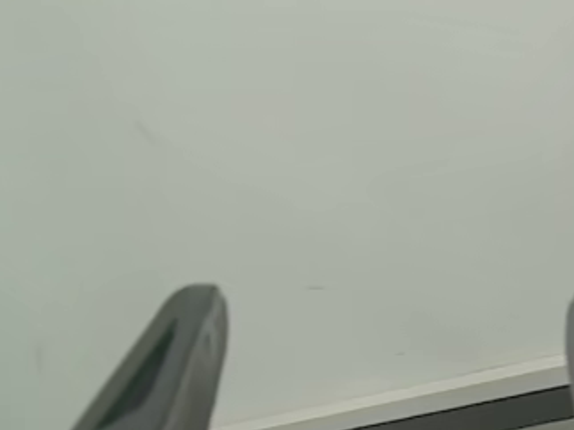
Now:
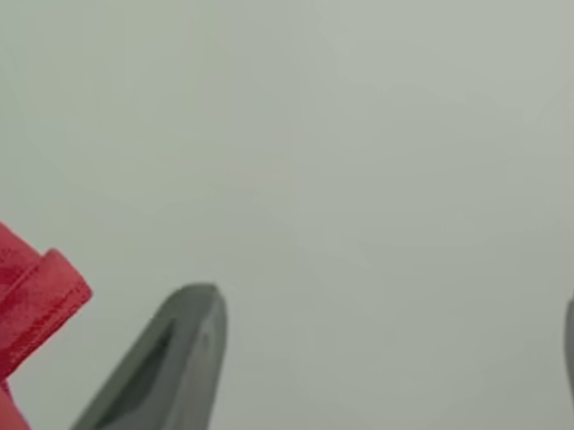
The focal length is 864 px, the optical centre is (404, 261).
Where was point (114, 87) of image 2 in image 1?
out of view
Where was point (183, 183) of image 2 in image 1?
out of view
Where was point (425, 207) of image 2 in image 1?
[255, 41]
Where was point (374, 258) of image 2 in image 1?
[217, 107]
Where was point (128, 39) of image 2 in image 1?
out of view
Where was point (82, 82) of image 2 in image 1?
out of view
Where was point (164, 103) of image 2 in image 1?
out of view
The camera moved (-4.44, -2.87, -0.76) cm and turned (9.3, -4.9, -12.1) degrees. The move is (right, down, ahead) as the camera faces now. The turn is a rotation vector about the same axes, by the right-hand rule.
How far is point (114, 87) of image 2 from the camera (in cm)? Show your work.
Same point in image 1: out of view, so can't triangulate
Depth by eye ≈ 68.7 cm
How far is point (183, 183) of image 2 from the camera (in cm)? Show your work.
Same point in image 1: out of view, so can't triangulate
Depth by eye ≈ 70.1 cm
